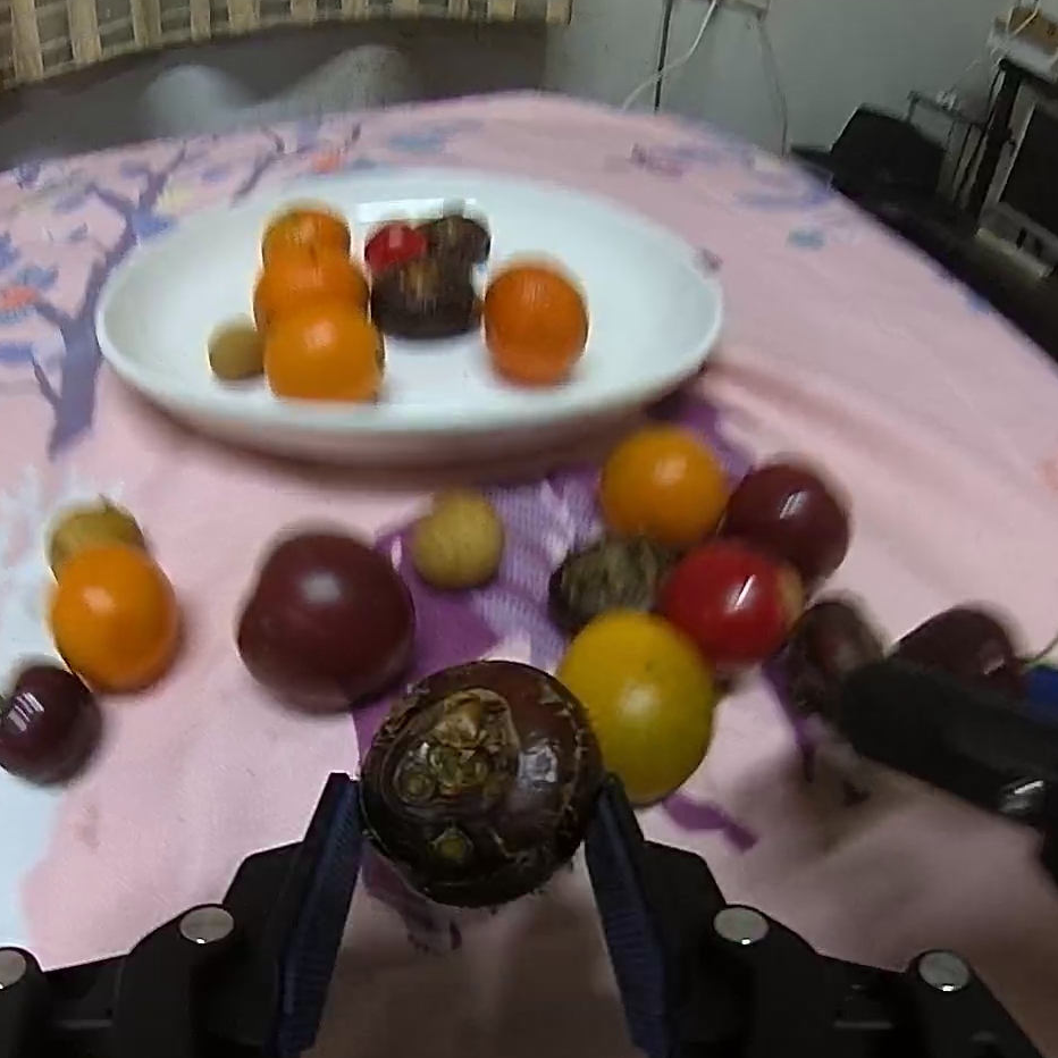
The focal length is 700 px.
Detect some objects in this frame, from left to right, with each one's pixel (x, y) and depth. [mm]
1. small tan longan: [235, 350]; 228 mm
2. red cherry tomato: [391, 245]; 279 mm
3. small tan longan: [458, 545]; 179 mm
4. yellow citrus fruit: [648, 696]; 138 mm
5. white oval plate: [656, 313]; 276 mm
6. red cherry tomato: [738, 605]; 148 mm

